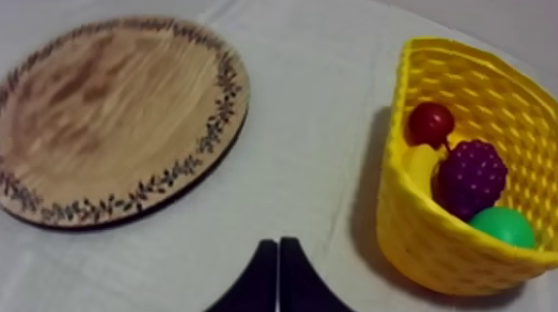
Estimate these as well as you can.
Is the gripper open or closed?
The gripper is closed.

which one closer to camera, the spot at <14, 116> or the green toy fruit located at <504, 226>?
the green toy fruit located at <504, 226>

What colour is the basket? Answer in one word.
Yellow

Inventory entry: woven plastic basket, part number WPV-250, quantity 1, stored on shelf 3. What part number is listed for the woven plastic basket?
WPV-250

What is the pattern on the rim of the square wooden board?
The wooden board is round, not square, and its rim has a leafy vine pattern.

